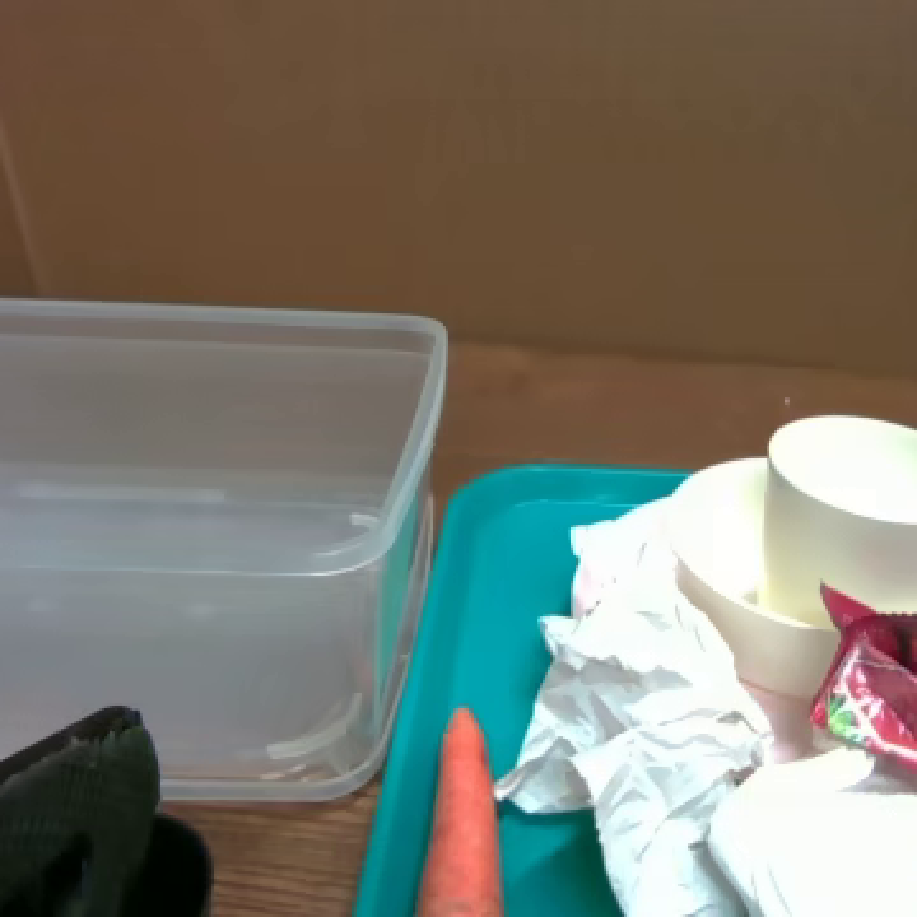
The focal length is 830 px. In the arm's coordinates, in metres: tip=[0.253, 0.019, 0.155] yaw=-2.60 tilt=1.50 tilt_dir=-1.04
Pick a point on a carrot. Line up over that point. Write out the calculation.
Carrot: pixel (464, 829)
Spot straight below the gripper: below the image
Error right in the image ~ -0.017 m
Error up in the image ~ 0.092 m
Image right, in the arm's axes = (cos(yaw), sin(yaw)) = (cos(-2.60), sin(-2.60)) = (-0.857, -0.516)
Image up, in the arm's axes = (-sin(yaw), cos(yaw)) = (0.516, -0.857)
Move = error right * image right + error up * image up = -0.017 * (-0.857, -0.516) + 0.092 * (0.516, -0.857) = (0.062, -0.070) m
Target = tip + move = (0.253, 0.019) + (0.062, -0.070) = (0.315, -0.051) m
Length of the move = sqrt(0.062**2 + (-0.070)**2) = 0.094 m
Lined up to begin with (within 0.02 m)? 0.094 >= 0.02, so no
